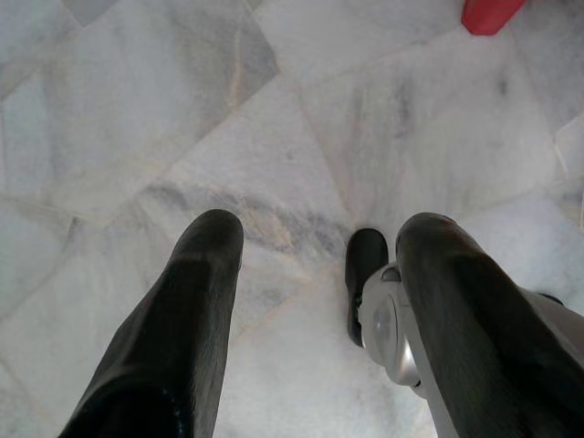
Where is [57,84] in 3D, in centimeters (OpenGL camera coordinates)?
(-44.8, 25.3, -69.7)

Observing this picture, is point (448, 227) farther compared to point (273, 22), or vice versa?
point (273, 22)

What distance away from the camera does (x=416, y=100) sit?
24.82 inches

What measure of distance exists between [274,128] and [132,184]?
0.275 m

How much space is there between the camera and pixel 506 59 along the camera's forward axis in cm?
62.2

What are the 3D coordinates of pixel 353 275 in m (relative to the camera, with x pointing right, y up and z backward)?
(0.092, -0.090, -0.581)

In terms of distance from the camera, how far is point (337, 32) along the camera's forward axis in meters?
0.645

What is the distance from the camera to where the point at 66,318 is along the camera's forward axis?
2.206 feet

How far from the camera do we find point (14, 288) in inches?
27.00

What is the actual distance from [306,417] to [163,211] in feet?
1.423

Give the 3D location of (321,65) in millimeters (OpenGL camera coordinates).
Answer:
(47, 266, -645)

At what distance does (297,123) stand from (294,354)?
397mm

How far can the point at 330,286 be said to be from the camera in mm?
629

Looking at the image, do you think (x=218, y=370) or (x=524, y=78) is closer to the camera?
(x=218, y=370)

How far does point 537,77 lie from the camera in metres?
0.617

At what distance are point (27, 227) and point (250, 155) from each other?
441 millimetres

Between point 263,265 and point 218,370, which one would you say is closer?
point 218,370

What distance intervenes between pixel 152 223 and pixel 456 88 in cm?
57.7

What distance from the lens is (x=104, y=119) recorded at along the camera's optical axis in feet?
2.236

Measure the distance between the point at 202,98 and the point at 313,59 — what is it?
0.209 metres

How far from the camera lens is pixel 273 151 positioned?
0.647 m
